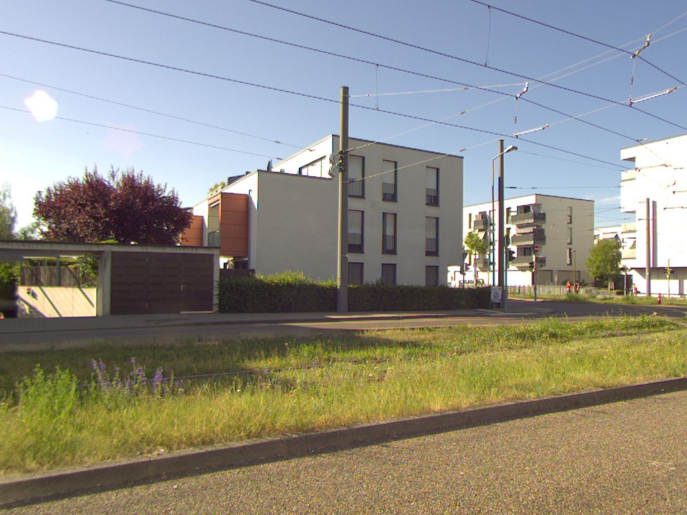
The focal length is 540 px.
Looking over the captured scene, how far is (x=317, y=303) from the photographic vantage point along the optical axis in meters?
24.4

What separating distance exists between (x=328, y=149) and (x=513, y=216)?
2286 inches

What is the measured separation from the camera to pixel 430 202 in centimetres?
3272

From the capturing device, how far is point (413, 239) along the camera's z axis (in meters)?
32.0

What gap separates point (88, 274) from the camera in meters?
26.0

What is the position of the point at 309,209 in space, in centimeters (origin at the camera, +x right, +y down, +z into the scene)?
(-180, -241, 2841)

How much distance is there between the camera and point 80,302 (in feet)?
85.5

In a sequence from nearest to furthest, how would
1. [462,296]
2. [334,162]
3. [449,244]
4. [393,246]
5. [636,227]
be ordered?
[334,162] < [462,296] < [393,246] < [449,244] < [636,227]

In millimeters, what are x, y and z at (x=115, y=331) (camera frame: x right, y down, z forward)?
(-5750, 1805, 13661)

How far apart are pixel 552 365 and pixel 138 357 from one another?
654cm

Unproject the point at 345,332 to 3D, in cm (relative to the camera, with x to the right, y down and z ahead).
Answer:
(5, 190, 1415)

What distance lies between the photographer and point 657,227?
57.6 metres

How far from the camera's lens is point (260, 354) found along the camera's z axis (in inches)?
387

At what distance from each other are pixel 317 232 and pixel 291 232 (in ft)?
4.99

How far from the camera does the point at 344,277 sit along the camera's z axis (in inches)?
966

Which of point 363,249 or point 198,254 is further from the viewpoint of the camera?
point 363,249

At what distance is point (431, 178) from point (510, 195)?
49.2 m

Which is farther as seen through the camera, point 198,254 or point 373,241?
point 373,241

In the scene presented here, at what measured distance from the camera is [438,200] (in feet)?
108

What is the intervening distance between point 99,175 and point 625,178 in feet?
183

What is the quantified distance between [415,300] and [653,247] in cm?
4322

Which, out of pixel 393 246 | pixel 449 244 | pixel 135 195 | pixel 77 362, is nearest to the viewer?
pixel 77 362

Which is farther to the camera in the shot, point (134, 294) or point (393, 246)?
point (393, 246)
